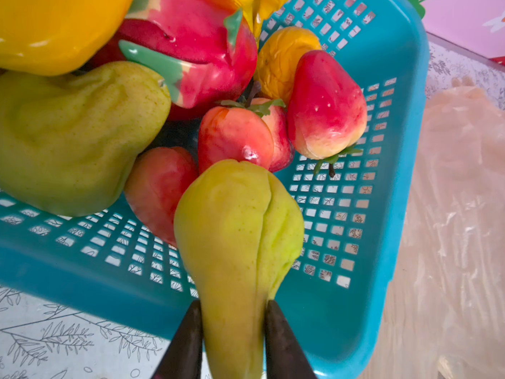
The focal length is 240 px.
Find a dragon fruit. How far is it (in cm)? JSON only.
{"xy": [184, 33], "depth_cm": 12.9}
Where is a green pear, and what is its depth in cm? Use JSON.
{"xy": [239, 229], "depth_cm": 8.9}
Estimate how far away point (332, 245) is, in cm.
17.6
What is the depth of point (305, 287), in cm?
17.4
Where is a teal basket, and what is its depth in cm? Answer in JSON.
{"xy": [93, 263], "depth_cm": 10.3}
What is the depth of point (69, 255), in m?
0.099
